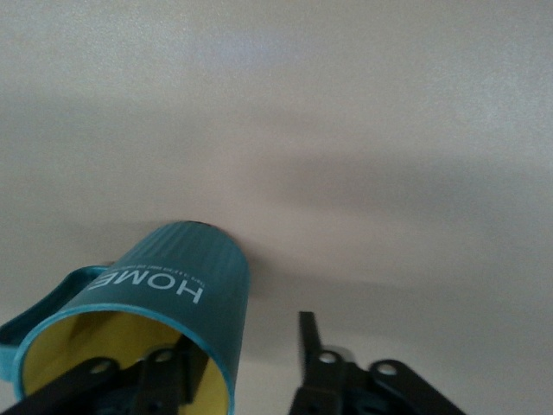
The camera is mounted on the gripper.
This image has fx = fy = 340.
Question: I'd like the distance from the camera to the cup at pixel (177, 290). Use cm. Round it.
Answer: The cup at pixel (177, 290) sits about 13 cm away.

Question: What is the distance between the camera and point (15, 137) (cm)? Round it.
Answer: I'd estimate 19 cm.

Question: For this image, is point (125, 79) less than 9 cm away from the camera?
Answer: No

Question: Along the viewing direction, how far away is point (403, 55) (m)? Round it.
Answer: It's roughly 0.17 m from the lens.

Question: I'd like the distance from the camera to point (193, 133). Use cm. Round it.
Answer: About 19 cm from the camera.

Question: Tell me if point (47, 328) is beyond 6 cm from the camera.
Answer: Yes

